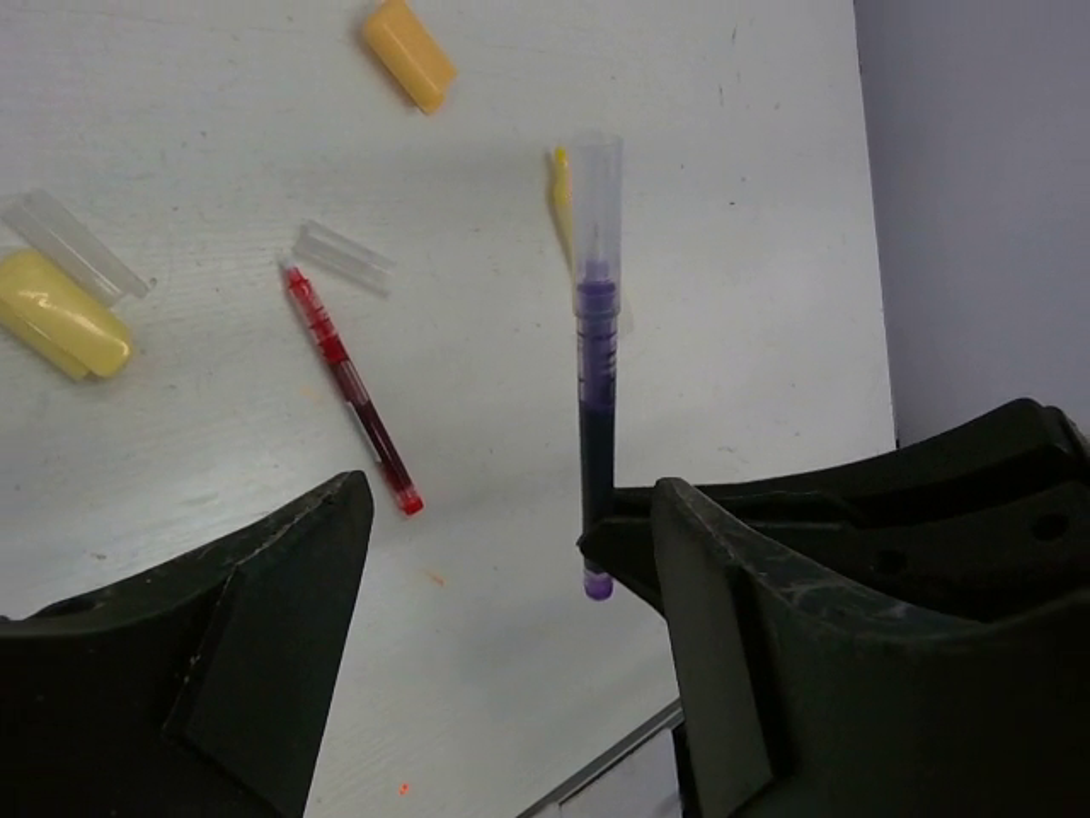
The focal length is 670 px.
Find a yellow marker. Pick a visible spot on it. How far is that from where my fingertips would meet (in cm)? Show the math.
Where the fingertips would meet: at (508, 490), depth: about 14.9 cm
Yellow marker: at (395, 33), depth: about 27.4 cm
Forward = object depth - fingertip depth = 27.4 - 14.9 = 12.5 cm
Right of the fingertips: about -5.1 cm
Down from the fingertips: about -17.4 cm
Straight-line distance = sqrt(forward^2 + right^2 + down^2) = sqrt(12.5^2 + (-5.1)^2 + (-17.4)^2) = 22.0 cm
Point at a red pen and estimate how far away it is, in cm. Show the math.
Pixel: (300, 290)
Edge pixels: (286, 261), (415, 512)
Apparent span = sqrt((415 - 286)^2 + (512 - 261)^2) = 282 px
True span: about 11.9 cm
Depth = focal length * true span / apparent span = 670 * 11.9 / 282 = 28.3 cm
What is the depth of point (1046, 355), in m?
0.53
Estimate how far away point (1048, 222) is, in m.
0.51
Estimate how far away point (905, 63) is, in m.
0.55
